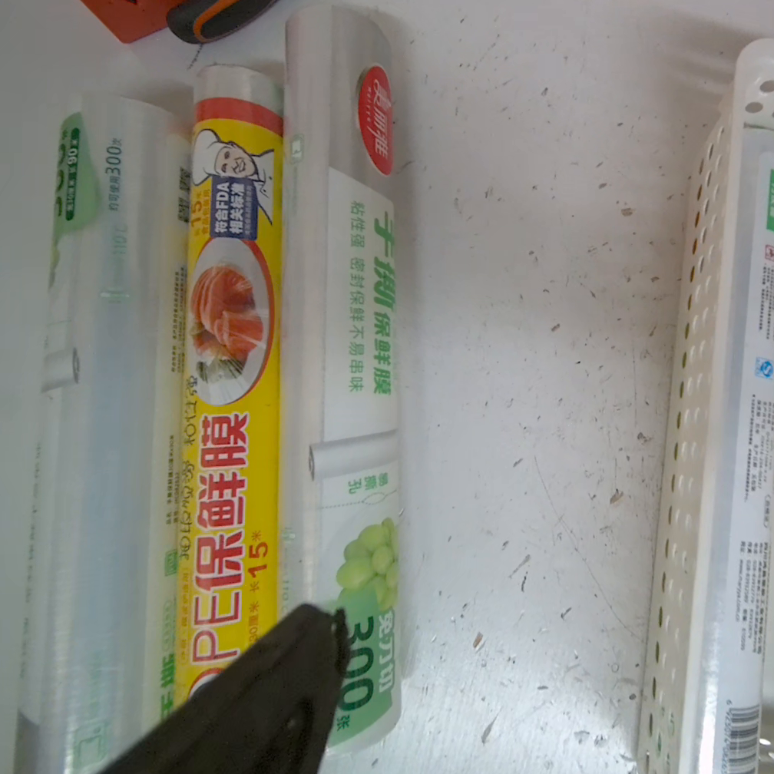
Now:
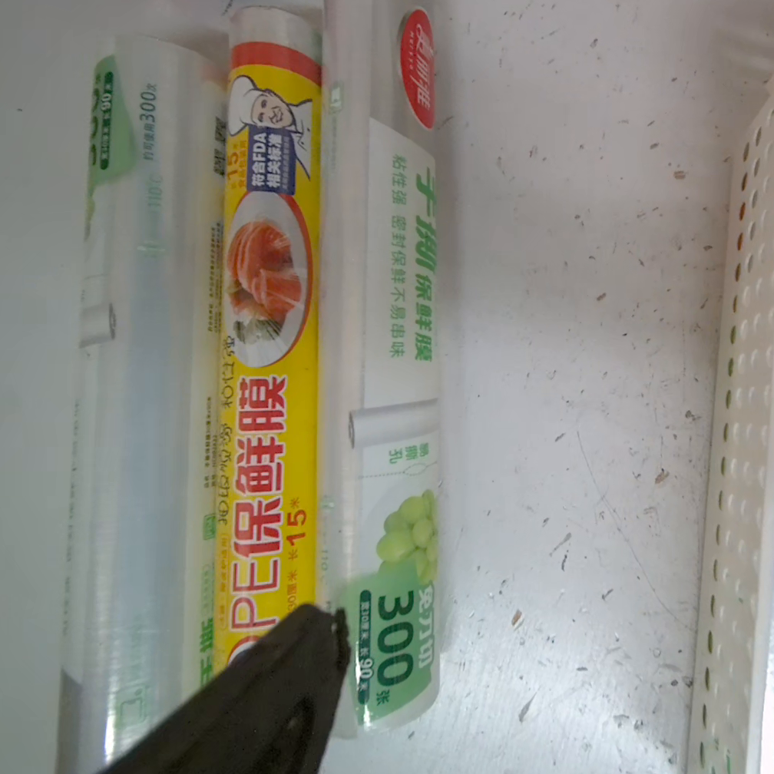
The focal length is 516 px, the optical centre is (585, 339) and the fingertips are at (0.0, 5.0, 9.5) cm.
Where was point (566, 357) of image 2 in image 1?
[523, 385]
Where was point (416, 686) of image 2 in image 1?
[377, 711]
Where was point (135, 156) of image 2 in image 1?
[100, 207]
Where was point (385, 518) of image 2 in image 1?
[345, 547]
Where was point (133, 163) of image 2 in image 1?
[98, 214]
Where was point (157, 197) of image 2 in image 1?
[121, 245]
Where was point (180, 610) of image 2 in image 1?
[141, 646]
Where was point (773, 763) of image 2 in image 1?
[711, 763]
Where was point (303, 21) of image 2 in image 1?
[265, 77]
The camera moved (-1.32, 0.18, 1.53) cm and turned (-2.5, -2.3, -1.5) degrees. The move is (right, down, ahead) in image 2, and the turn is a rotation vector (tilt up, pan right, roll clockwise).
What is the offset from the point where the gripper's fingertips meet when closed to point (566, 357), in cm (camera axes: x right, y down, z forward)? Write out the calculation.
Same point in image 1: (523, 385)
Lens distortion: small
Without the rotation = (523, 385) rotated by (2.5, 2.3, 1.5) degrees = (543, 361)
Disparity in x = 543 - 566 = -23 px
Pixels from centre = 543 - 585 = -42 px
Depth = (focal length · move right - pixels from centre · move ahead) / disparity = (516 · (-1.32) - (-42) · 1.53) / (-23) = (-681.12 - (-64.26)) / (-23) = -616.86 / (-23) = 26.8 cm
Right of the camera = (x - centre x) · depth / focal length = (566 - 585) · 26.8 / 516 = -1.0 cm
Down from the camera = (y - centre y) · depth / focal length = (357 - 339) · 26.8 / 516 = 0.9 cm
Offset = (right, down, depth) - fingertips = (-1.0, 0.9, 26.8) - (0.0, 5.0, 9.5) = (-1.0, -4.1, 17.3) cm
If I closed now, would that point be between the fingertips? no
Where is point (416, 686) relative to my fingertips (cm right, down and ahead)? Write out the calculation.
Same point in image 1: (377, 711)
Lens distortion: small
Without the rotation = (377, 711) rotated by (2.5, 2.3, 1.5) degrees = (397, 668)
Disparity in x = 397 - 416 = -19 px
Pixels from centre = 397 - 585 = -188 px
Depth = (focal length · move right - pixels from centre · move ahead) / disparity = (516 · (-1.32) - (-188) · 1.53) / (-19) = (-681.12 - (-287.64)) / (-19) = -393.48 / (-19) = 20.7 cm
Right of the camera ≈ -6.8 cm
Down from the camera ≈ 13.1 cm
Offset = (right, down, depth) - fingertips = (-6.8, 13.1, 20.7) - (0.0, 5.0, 9.5) = (-6.8, 8.1, 11.2) cm
If I closed now, would that point be between the fingertips? no
